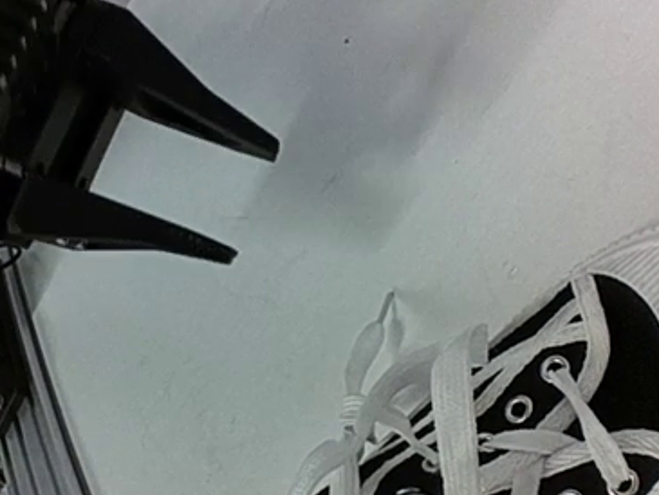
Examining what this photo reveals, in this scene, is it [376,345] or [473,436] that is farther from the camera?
[376,345]

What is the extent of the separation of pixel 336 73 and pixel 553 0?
0.420ft

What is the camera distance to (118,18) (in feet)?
0.672

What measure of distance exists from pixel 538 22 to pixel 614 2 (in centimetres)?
3.7

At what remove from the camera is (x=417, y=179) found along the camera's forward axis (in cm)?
28.0

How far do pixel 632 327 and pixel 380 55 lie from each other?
0.687 ft

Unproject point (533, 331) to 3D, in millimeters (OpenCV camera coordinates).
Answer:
(62, 25, 182)

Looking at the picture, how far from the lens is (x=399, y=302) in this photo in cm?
26.7

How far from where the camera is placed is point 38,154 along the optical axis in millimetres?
194

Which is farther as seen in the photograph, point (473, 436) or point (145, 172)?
point (145, 172)

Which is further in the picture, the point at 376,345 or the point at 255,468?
the point at 255,468

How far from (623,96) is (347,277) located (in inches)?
5.77

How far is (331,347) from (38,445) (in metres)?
0.277

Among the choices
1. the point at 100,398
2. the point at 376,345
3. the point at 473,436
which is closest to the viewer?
the point at 473,436

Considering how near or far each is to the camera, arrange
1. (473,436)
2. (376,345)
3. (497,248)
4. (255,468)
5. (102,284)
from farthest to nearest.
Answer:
(102,284), (255,468), (376,345), (497,248), (473,436)

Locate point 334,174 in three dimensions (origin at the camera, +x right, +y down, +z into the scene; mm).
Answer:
(3, -37, 315)

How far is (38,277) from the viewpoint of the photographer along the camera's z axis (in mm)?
521

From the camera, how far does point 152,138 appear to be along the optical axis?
1.484ft

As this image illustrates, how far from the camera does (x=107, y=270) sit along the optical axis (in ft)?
1.446

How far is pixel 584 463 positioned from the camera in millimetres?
150

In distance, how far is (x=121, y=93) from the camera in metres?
0.217

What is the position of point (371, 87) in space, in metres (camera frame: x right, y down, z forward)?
(0.022, -0.083, 0.317)

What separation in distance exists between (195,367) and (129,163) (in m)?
0.201
